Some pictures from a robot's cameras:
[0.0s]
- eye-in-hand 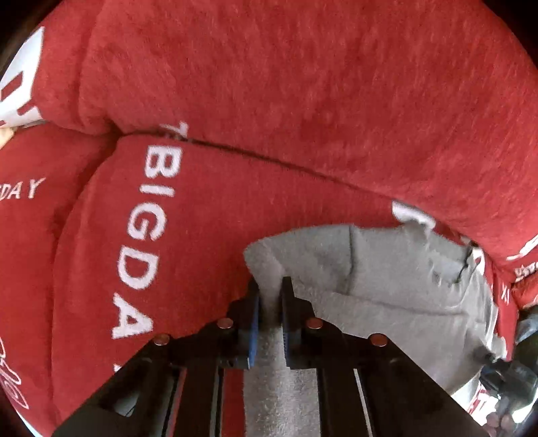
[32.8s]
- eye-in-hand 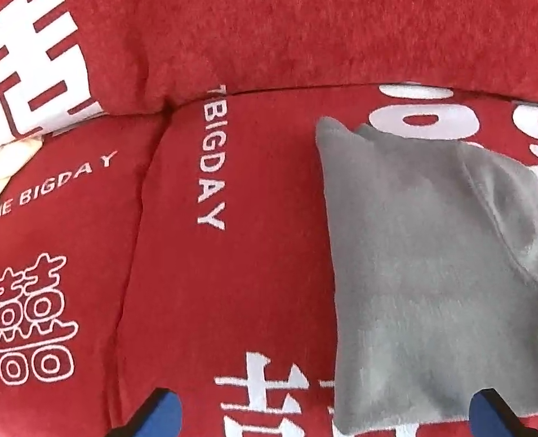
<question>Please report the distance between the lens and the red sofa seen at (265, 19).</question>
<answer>Approximately 33.9 cm.</answer>
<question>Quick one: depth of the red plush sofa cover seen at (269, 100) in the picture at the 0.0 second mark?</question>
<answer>Approximately 9.3 cm.</answer>
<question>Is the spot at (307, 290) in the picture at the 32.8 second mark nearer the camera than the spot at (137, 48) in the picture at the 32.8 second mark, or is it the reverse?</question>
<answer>The spot at (307, 290) in the picture at the 32.8 second mark.</answer>
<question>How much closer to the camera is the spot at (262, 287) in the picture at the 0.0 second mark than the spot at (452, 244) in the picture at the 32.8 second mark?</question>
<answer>15.7 cm.</answer>
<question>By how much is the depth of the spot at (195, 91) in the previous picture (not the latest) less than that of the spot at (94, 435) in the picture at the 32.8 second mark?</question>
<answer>24.3 cm.</answer>
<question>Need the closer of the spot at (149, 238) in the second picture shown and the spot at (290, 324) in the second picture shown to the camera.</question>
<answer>The spot at (290, 324) in the second picture shown.</answer>
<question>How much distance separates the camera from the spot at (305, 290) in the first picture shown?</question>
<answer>Approximately 12.5 cm.</answer>
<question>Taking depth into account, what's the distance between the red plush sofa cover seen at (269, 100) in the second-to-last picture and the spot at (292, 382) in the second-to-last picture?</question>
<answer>Approximately 15.4 cm.</answer>
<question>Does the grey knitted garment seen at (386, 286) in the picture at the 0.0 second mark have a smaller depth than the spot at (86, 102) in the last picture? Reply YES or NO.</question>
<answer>YES.</answer>
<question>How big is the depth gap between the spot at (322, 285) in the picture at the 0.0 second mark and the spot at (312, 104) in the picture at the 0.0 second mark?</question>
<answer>Approximately 4.2 cm.</answer>
